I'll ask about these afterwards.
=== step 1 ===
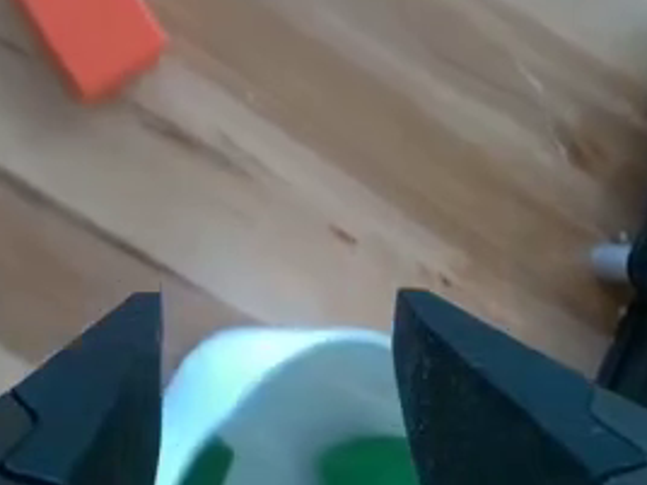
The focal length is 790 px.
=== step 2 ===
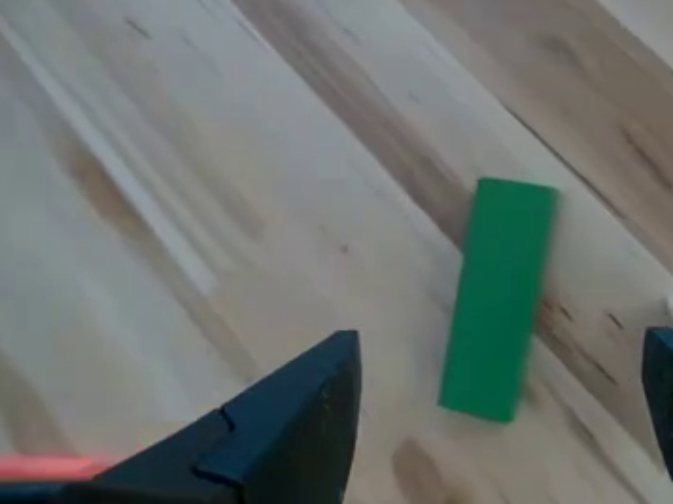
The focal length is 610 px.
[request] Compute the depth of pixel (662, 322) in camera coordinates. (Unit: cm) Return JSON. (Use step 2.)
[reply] {"value_cm": 17.5}
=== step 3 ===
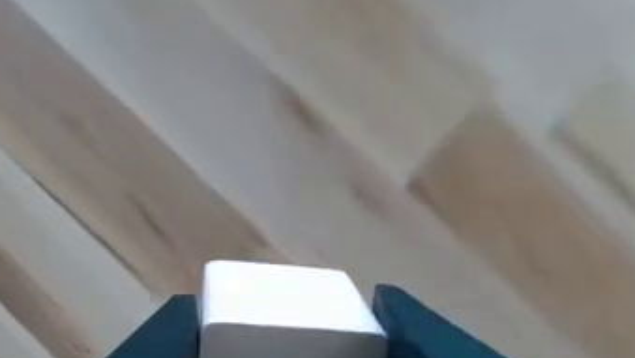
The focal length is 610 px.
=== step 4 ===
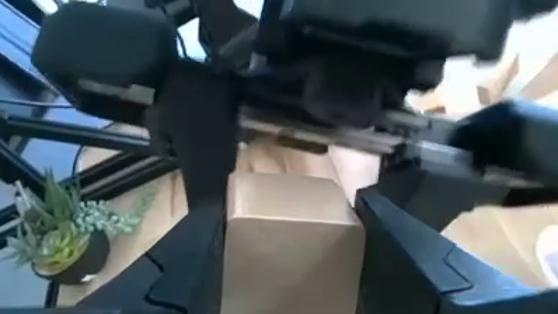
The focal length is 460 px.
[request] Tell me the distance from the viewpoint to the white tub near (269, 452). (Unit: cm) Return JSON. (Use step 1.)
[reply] {"value_cm": 24.5}
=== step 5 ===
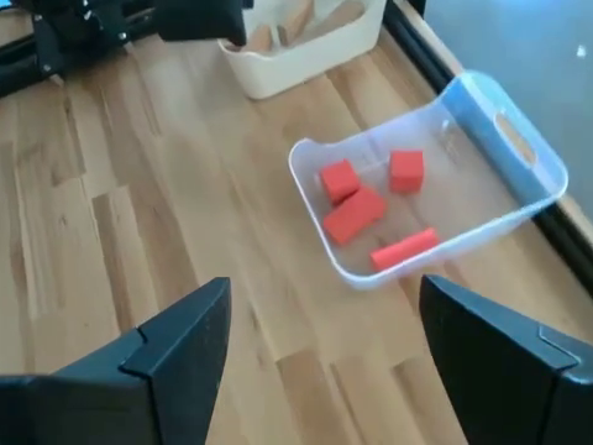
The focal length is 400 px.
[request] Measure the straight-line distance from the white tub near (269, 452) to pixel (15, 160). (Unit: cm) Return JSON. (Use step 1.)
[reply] {"value_cm": 11.7}
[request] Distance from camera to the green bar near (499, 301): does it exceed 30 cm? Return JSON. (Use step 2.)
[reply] {"value": false}
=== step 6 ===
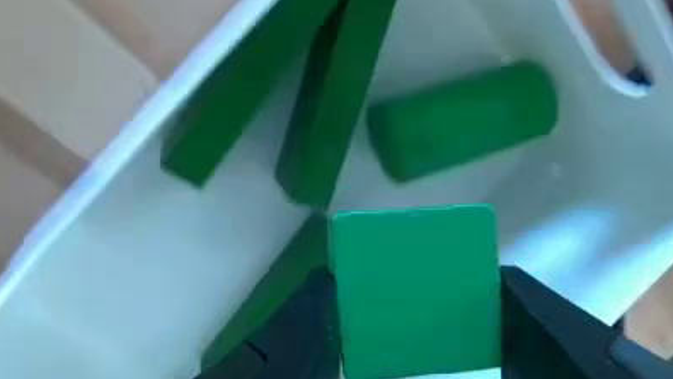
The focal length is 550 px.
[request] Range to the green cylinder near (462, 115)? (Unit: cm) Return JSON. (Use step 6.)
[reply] {"value_cm": 19.0}
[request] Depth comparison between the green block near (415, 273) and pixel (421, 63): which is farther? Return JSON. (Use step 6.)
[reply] {"value": "pixel (421, 63)"}
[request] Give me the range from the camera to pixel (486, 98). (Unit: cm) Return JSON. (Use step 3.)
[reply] {"value_cm": 21.6}
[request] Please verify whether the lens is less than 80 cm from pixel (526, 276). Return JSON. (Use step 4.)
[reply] {"value": true}
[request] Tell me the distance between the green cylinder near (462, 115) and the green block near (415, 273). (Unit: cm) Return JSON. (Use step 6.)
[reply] {"value_cm": 10.6}
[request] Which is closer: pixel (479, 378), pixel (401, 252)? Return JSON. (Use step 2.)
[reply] {"value": "pixel (479, 378)"}
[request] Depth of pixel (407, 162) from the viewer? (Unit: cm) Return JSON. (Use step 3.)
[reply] {"value_cm": 21.5}
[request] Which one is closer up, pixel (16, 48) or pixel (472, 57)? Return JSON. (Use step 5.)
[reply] {"value": "pixel (16, 48)"}
